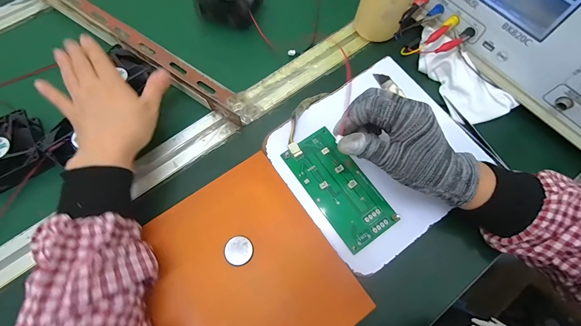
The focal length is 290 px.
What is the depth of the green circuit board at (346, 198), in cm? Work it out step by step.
Edge pixels: (293, 142), (371, 242)
Physical size ≈ 14.0 cm
Size in the image = sqrt((371 - 293)^2 + (242 - 142)^2) = 127 px
Distance from the camera = focal length * physical size / size in the image = 290 * 14.0 / 127 = 32.0 cm
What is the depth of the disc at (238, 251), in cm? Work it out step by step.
Edge pixels: (238, 235), (238, 266)
Physical size ≈ 3.2 cm
Size in the image = 266 - 235 = 31 px
Distance from the camera = focal length * physical size / size in the image = 290 * 3.2 / 31 = 29.9 cm
